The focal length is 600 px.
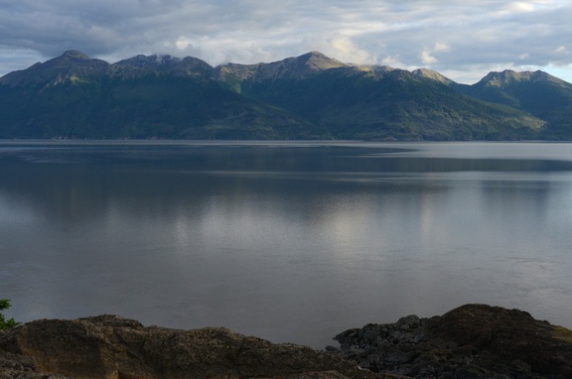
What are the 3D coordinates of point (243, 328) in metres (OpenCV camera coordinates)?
(-2.73, 8.63, 38.02)

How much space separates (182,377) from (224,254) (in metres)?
42.0

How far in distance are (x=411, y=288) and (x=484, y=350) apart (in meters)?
15.1

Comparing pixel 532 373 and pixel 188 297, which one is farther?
pixel 188 297

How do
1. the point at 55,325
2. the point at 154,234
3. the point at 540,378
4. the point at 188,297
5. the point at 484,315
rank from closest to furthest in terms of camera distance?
the point at 55,325
the point at 540,378
the point at 484,315
the point at 188,297
the point at 154,234

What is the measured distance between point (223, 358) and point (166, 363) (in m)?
1.76

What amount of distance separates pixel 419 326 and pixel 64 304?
23808 millimetres

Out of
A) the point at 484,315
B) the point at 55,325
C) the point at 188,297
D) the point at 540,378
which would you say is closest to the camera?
the point at 55,325

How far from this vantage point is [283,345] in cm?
1962

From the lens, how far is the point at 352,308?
4383cm

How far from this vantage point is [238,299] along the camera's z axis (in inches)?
1751

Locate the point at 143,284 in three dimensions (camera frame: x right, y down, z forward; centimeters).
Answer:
(-1145, 755, 4771)

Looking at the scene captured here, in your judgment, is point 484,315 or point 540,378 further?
point 484,315

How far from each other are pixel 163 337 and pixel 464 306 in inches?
987

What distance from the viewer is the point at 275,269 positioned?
53.8 meters

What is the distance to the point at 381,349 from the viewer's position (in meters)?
34.6

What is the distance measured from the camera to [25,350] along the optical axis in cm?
1607

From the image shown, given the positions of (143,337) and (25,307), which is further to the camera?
(25,307)

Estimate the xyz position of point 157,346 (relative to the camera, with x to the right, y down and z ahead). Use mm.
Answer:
(-3812, 4603, 17742)

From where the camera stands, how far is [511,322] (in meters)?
36.0

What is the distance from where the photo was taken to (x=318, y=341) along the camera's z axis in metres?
37.1

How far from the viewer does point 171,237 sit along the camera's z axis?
6688cm

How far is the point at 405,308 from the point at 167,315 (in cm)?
1683
